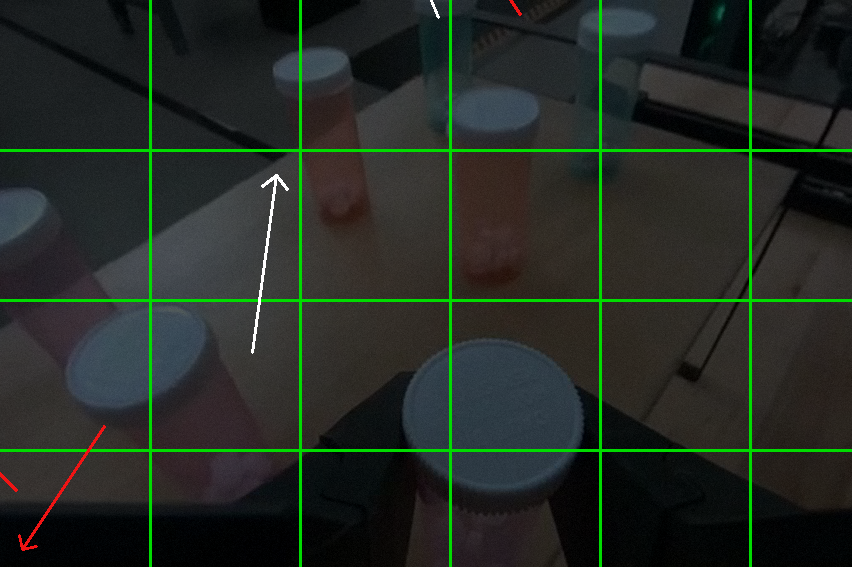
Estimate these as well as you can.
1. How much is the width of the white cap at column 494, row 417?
~2.6 centimetres
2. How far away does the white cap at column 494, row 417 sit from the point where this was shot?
~8.0 centimetres
